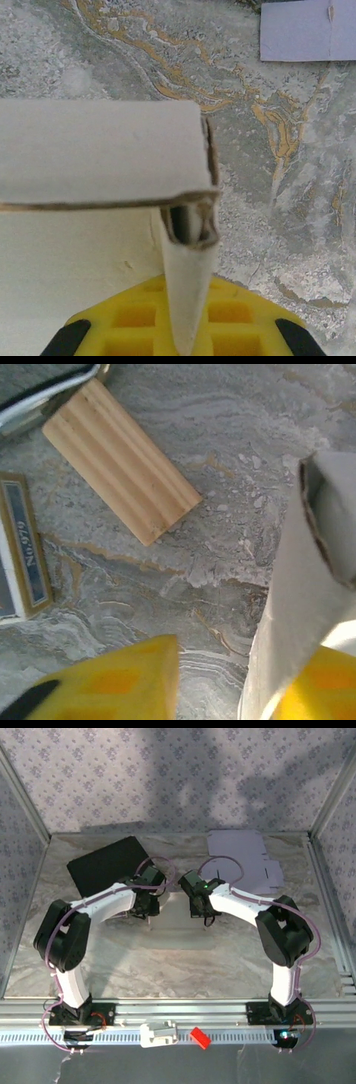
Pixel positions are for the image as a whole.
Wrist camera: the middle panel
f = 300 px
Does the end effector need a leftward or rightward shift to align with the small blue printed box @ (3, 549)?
Aligning the TCP with the small blue printed box @ (3, 549) requires a shift to the left.
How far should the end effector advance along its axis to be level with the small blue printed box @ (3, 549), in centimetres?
The along-axis distance from the fingertips to the small blue printed box @ (3, 549) works out to 3.0 cm.
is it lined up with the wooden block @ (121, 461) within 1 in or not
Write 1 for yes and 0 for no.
0
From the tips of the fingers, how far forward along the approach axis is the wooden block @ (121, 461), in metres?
The gripper's remaining advance to be level with the wooden block @ (121, 461) is 0.045 m.
